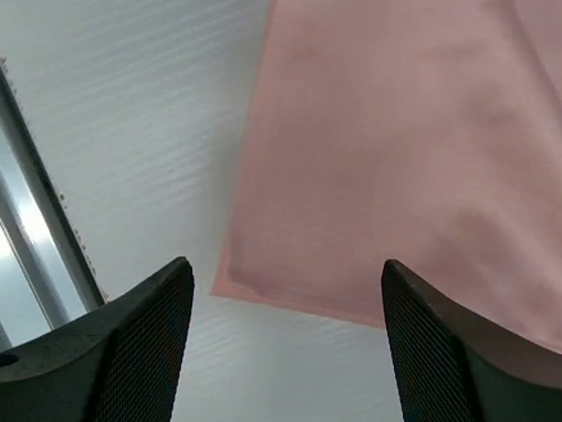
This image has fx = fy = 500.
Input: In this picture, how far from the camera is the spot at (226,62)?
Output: 20.9 cm
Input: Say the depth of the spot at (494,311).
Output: 22.9 cm
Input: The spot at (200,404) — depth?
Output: 23.7 cm
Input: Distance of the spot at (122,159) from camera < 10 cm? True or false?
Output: False
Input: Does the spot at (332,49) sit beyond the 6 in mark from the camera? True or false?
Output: True
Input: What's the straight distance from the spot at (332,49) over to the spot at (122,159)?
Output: 10.0 cm
